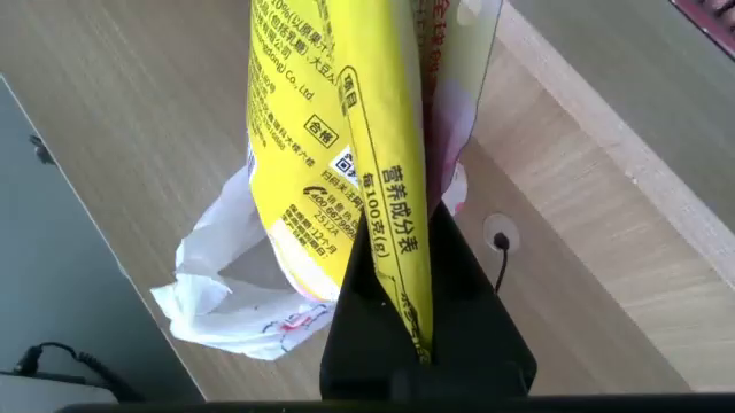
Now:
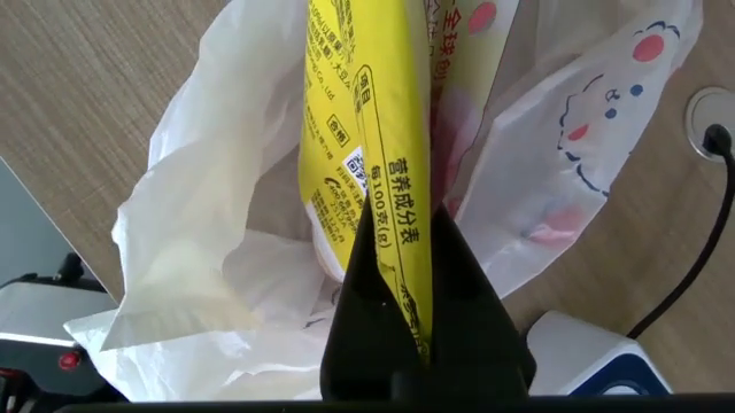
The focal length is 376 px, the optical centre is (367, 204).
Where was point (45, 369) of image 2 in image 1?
out of view
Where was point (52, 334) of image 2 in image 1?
out of view
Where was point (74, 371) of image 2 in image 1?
out of view
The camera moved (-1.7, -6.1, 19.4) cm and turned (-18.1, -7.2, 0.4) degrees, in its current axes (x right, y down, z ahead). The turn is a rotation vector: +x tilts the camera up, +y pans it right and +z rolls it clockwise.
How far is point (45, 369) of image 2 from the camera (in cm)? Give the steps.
In image 1: out of view, so can't triangulate
Depth ≈ 66.5 cm
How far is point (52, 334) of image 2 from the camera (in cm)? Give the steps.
In image 1: out of view, so can't triangulate
Depth ≈ 66.2 cm
